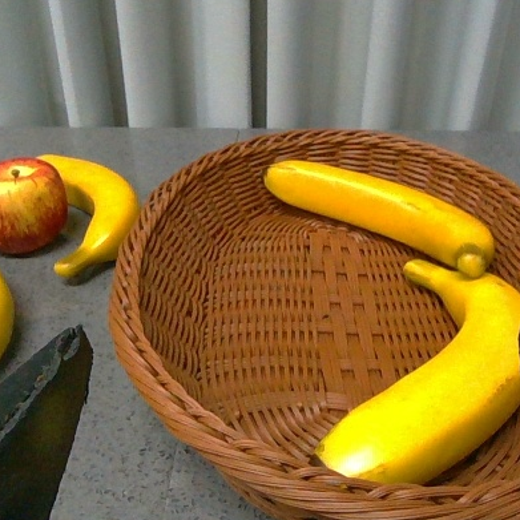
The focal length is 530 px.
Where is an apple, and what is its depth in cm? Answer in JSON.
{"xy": [19, 194], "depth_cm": 37.8}
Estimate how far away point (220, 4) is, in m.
0.58
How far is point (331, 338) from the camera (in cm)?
30.8
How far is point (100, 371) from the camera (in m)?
0.30
